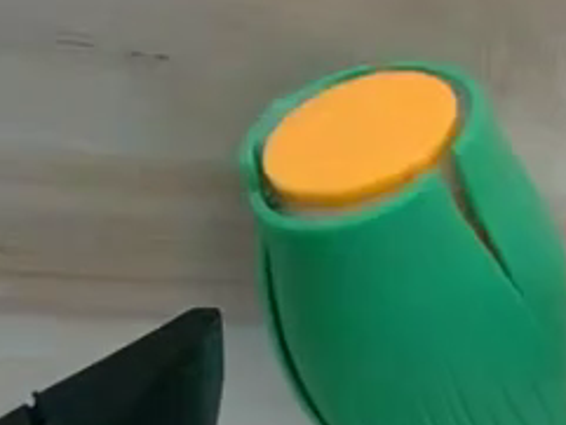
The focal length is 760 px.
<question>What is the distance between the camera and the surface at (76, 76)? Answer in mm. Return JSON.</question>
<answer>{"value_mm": 128}</answer>
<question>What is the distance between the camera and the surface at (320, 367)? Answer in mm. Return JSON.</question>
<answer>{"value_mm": 110}</answer>
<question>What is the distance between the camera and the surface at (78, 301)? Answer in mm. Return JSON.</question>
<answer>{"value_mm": 149}</answer>
